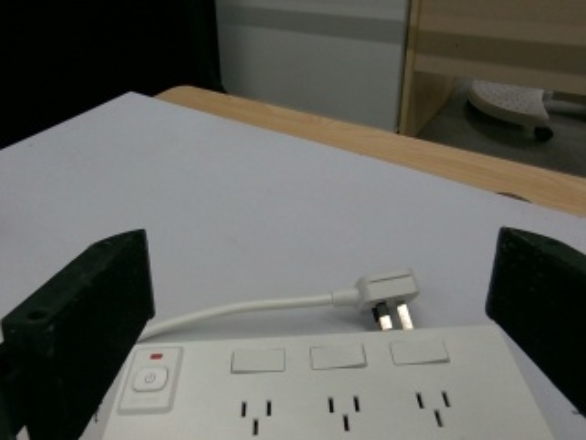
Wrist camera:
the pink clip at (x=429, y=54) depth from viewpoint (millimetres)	not in this picture
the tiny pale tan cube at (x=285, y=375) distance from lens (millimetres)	no tiny pale tan cube in view
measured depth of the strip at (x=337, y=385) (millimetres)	204
